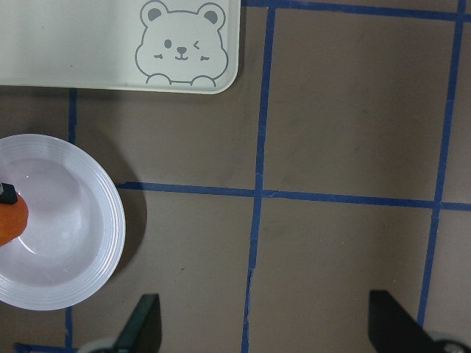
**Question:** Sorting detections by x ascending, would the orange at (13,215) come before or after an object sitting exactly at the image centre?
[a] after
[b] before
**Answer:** b

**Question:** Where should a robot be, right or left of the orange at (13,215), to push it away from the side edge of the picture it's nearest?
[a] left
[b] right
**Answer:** a

